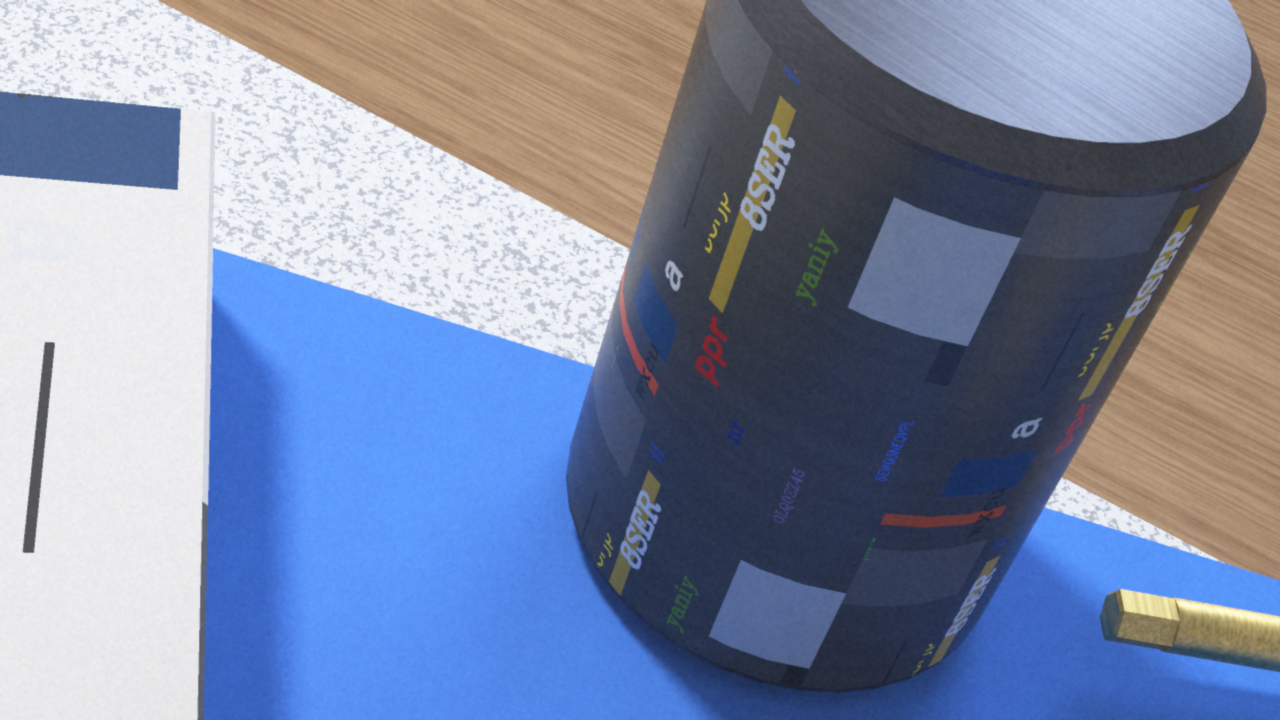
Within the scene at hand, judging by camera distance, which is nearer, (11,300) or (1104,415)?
(11,300)

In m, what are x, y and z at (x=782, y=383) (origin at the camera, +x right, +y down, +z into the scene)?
(0.019, 0.003, 0.252)

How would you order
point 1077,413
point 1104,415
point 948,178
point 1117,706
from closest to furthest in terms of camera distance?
point 948,178 < point 1077,413 < point 1117,706 < point 1104,415

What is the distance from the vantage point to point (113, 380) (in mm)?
258

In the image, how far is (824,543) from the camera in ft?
0.88

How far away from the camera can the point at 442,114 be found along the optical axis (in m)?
1.55

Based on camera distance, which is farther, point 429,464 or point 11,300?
point 429,464

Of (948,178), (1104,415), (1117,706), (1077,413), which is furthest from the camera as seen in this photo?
(1104,415)

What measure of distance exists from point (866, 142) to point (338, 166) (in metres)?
0.16

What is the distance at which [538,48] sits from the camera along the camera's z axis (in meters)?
1.65

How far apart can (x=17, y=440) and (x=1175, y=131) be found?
15.2cm

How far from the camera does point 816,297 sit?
0.24 meters

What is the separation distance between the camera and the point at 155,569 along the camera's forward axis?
23.7 centimetres

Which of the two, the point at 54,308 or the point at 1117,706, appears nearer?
the point at 54,308

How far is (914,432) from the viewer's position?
0.25m

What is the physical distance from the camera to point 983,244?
229 mm

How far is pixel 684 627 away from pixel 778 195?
0.263 feet

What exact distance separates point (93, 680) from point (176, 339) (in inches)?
2.31

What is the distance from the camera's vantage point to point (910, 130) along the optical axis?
222 millimetres

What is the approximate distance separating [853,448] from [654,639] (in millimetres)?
59

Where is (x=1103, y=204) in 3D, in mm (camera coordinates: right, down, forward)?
(55, -19, 226)

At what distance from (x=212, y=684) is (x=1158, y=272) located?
0.14 m

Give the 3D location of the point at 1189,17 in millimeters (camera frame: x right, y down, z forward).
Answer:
(73, -45, 250)
